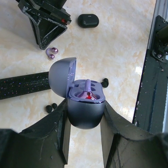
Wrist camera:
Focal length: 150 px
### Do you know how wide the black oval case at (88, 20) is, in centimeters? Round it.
4 centimeters

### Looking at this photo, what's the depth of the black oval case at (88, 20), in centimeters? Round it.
41 centimeters

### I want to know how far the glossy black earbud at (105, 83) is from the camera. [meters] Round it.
0.41 meters

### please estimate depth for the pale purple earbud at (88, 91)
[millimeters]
105 millimeters

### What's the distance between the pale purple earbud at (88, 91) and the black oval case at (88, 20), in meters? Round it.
0.36 meters

